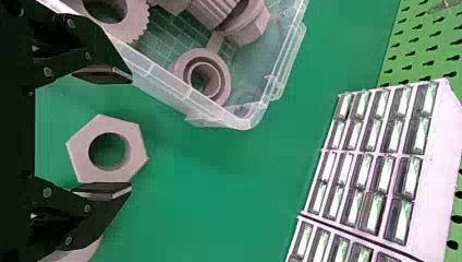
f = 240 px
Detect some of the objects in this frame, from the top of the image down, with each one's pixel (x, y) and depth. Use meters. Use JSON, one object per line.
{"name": "gray flanged bushing", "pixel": [250, 19], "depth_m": 0.364}
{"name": "green pegboard", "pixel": [423, 46], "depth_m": 0.669}
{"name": "gray flanged bushing", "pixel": [206, 62], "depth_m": 0.376}
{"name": "clear plastic bin", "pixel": [259, 70], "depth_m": 0.357}
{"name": "gray hexagonal nut", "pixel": [77, 145], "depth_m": 0.282}

